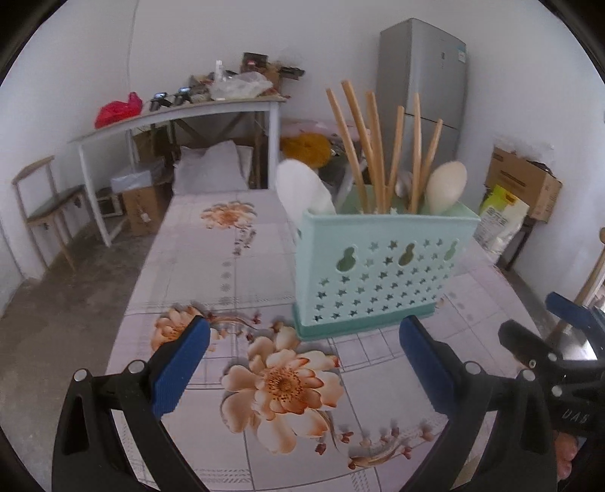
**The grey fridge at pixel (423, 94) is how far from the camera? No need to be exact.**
Somewhere near 127 centimetres.

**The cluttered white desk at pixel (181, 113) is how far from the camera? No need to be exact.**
Somewhere near 75 centimetres.

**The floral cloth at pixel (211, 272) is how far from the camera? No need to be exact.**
Somewhere near 31 centimetres.

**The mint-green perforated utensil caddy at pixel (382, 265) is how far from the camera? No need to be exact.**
Somewhere near 19 centimetres.

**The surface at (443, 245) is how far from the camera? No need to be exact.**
Somewhere near 20 centimetres.

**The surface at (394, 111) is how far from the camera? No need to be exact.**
Somewhere near 151 centimetres.

